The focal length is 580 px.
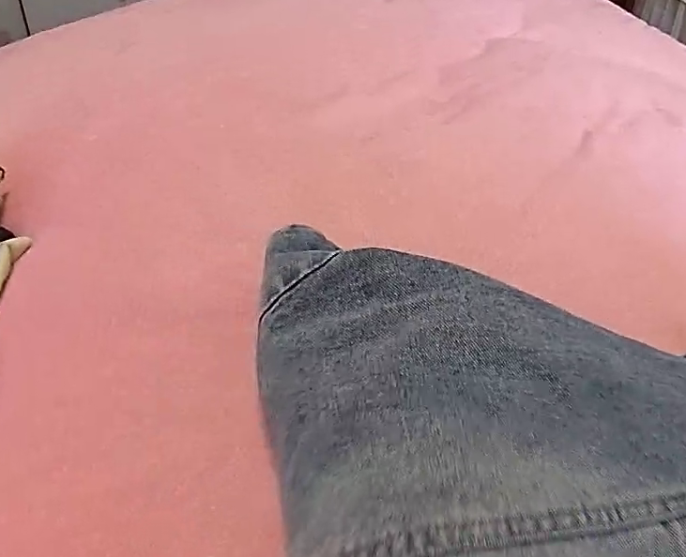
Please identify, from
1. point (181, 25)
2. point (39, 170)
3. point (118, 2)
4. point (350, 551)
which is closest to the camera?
point (350, 551)

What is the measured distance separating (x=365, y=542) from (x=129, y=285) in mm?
272

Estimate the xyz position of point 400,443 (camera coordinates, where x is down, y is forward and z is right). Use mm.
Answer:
(56, 190, 19)

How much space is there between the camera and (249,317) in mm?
341

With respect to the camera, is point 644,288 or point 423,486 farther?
point 644,288

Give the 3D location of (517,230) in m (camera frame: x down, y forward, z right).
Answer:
(-0.037, 0.387, 0.118)

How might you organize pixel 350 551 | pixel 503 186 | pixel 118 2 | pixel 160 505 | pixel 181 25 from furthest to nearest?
pixel 118 2, pixel 181 25, pixel 503 186, pixel 160 505, pixel 350 551

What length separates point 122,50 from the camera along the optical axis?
0.836 m

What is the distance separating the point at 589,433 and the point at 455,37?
26.36 inches

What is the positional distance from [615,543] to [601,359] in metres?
0.081

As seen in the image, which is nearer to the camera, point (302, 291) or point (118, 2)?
point (302, 291)

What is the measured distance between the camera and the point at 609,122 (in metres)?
0.522

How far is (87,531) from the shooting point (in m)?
0.242

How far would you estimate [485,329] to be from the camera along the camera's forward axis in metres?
0.222

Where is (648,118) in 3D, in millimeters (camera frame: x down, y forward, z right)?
(-187, 534, 308)

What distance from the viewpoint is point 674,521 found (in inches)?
6.83

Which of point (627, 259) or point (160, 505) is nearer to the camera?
point (160, 505)

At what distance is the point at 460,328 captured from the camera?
222 millimetres

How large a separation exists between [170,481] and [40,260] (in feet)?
0.823

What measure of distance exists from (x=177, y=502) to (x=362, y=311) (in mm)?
125

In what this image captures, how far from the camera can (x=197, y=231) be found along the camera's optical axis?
0.415 meters

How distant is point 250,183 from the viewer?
0.459 metres

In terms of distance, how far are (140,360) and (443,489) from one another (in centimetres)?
21.4
